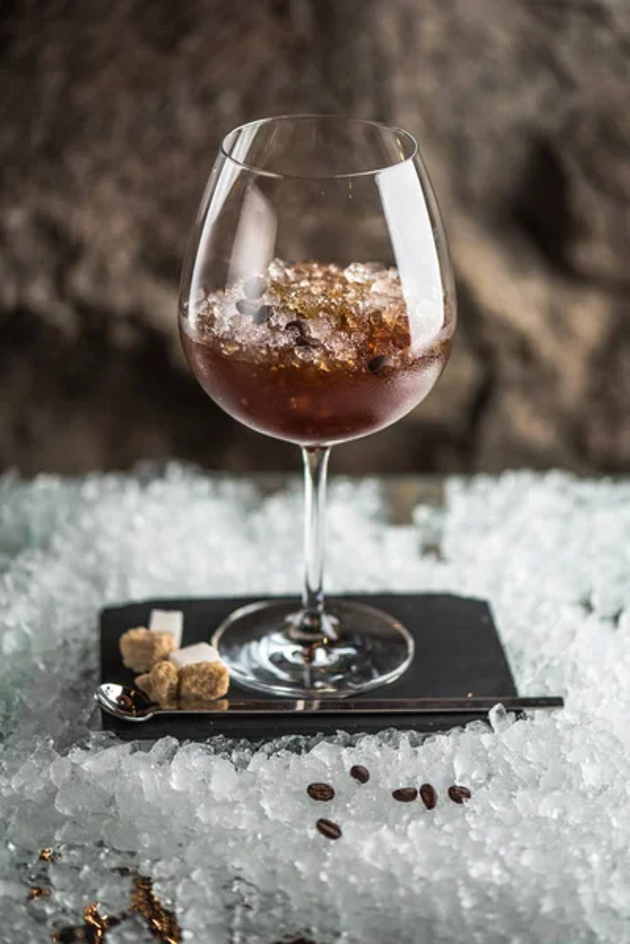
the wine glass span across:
9.7 cm
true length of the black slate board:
15.7 cm
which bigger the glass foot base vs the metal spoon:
the metal spoon
